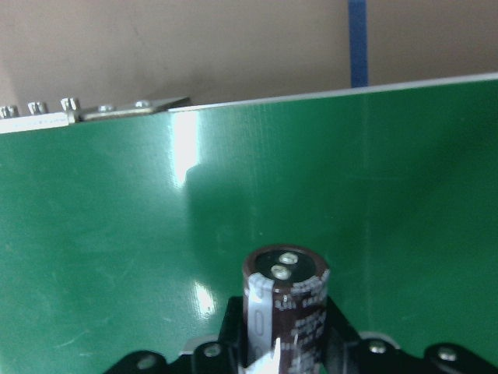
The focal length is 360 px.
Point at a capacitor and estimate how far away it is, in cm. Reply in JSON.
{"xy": [285, 276], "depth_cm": 11.9}
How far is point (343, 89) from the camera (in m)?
0.21
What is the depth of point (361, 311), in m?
0.17
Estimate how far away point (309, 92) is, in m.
0.21
